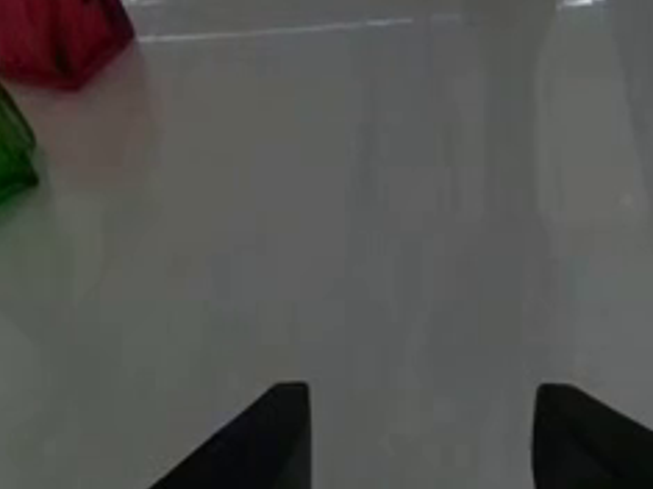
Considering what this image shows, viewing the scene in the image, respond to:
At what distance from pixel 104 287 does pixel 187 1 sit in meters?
0.201

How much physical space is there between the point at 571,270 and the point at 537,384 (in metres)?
0.049

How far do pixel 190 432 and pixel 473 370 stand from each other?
0.089 meters

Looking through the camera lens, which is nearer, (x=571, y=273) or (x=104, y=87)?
(x=571, y=273)

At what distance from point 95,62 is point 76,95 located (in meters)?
0.019

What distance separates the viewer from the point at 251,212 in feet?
1.127

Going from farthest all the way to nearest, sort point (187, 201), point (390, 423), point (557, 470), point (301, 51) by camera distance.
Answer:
point (301, 51), point (187, 201), point (390, 423), point (557, 470)

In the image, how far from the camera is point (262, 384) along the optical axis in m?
0.283

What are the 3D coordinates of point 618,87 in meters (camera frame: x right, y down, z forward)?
(0.119, -0.064, 0.366)

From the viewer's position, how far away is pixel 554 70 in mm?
381

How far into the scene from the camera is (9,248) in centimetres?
34.9

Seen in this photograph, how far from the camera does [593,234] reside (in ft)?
1.012

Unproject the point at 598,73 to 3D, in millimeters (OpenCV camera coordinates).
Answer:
(114, -71, 375)

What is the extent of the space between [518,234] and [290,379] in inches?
3.78

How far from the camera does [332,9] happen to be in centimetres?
44.4

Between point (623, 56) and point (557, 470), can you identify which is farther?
point (623, 56)

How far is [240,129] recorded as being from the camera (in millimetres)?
384

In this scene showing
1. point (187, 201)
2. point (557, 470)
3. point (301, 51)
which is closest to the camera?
point (557, 470)

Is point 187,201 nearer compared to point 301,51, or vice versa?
point 187,201

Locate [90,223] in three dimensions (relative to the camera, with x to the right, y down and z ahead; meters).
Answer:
(-0.092, -0.008, 0.353)

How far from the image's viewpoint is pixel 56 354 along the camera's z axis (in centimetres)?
30.6

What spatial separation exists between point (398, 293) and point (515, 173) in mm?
72

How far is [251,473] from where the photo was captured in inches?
3.09
